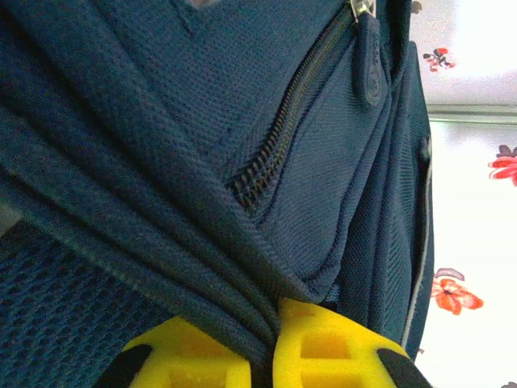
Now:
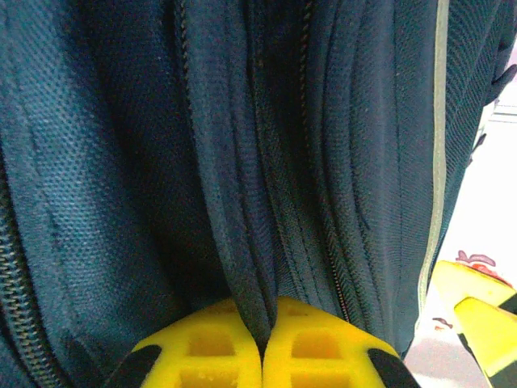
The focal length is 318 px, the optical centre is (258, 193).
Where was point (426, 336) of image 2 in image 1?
hidden
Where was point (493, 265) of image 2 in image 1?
[462, 279]
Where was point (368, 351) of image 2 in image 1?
on the gripper
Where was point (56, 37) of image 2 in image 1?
out of view
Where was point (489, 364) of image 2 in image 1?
out of view
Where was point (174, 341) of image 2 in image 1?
on the gripper
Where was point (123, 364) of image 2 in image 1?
on the gripper
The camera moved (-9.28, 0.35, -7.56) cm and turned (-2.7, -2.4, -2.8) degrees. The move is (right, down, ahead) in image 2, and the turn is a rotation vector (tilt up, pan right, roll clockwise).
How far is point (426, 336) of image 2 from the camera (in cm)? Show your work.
Match in image 1: hidden, so can't triangulate
Depth ~ 71.6 cm
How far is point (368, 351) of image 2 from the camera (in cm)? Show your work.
Match in image 1: it moves with the camera, so can't triangulate
Depth ~ 6.1 cm
